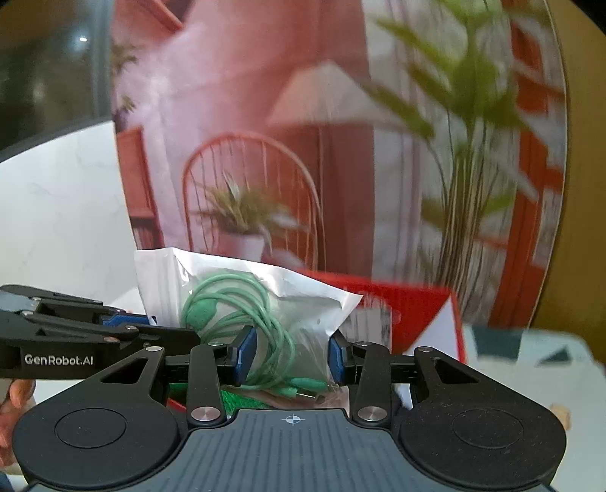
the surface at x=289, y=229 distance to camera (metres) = 0.65
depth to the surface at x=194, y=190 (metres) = 0.73
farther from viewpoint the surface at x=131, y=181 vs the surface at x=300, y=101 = surface at x=131, y=181
